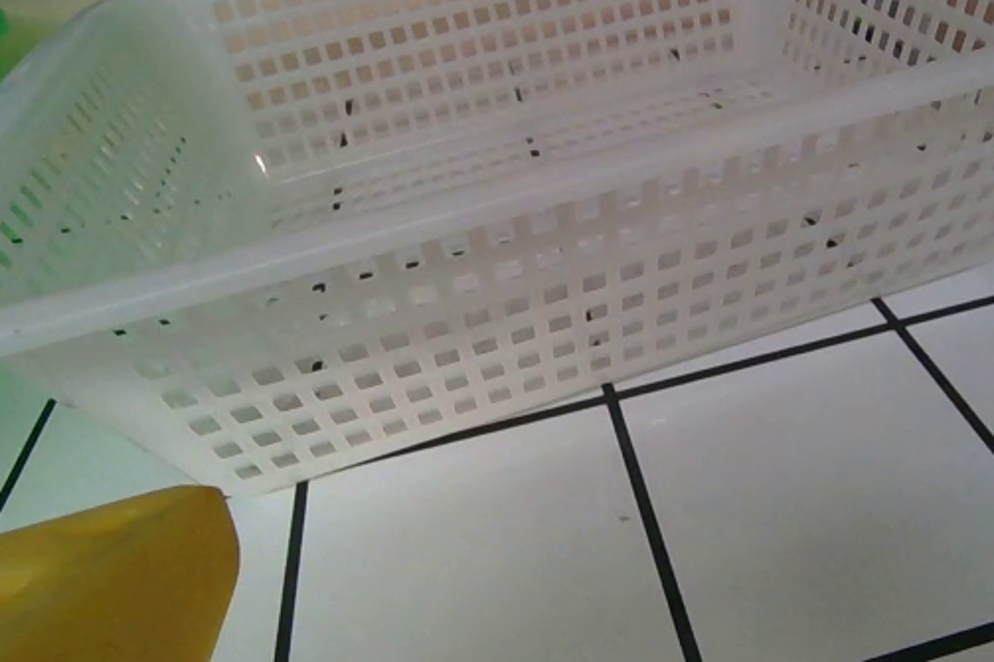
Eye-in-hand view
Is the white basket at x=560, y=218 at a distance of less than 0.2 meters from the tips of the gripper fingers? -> yes
